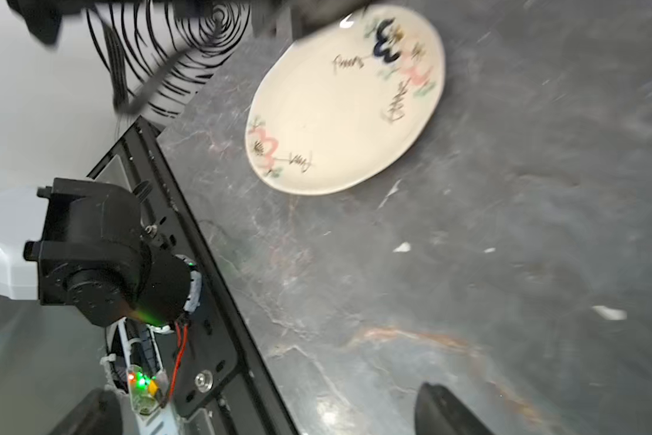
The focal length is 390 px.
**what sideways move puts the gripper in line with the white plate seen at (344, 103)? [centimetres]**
7.1 centimetres right

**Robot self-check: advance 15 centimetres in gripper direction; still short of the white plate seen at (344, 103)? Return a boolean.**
true

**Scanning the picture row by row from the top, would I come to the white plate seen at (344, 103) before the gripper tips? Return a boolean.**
true

